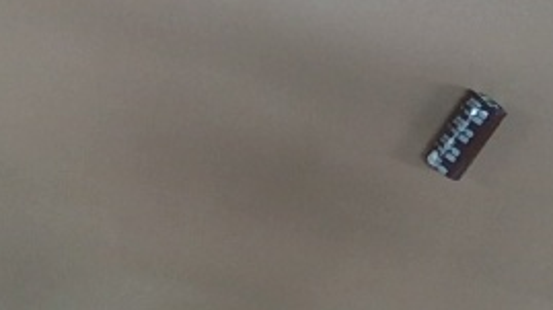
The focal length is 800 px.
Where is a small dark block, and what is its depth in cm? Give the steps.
Position in the image: (465, 132)
Endpoints: (437, 171), (489, 97)
Span in pixels = √((489 − 437)² + (171 − 97)²) = 90 px
Real span ≈ 6.4 cm
Depth = focal length × real span ÷ span in pixels = 800 × 6.4 ÷ 90 = 56.9 cm
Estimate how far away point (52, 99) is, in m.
0.60
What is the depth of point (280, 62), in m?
0.59
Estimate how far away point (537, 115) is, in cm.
58.0
